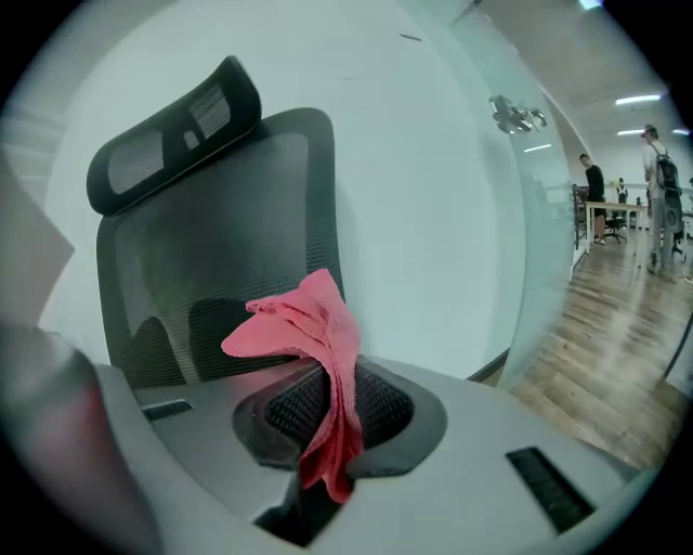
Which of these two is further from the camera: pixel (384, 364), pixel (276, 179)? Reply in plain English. Of pixel (384, 364) and pixel (276, 179), the more remote from the camera is pixel (276, 179).
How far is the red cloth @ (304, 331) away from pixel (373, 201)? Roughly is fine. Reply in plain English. Between the red cloth @ (304, 331) and pixel (373, 201), the distance is 10 inches.
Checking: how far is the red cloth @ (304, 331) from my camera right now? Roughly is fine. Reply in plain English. Seen from the camera, the red cloth @ (304, 331) lies at a depth of 4 inches.
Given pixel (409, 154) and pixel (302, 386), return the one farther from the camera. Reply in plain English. Of pixel (409, 154) and pixel (302, 386), the one sitting further away is pixel (409, 154).
